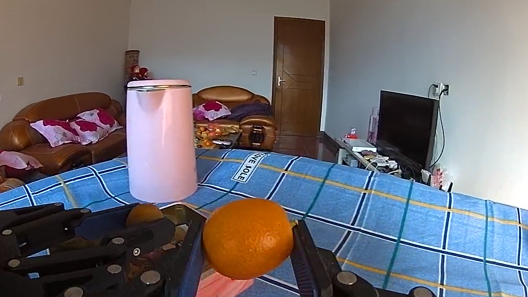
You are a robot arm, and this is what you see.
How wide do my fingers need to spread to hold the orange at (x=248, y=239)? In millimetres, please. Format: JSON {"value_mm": 37}
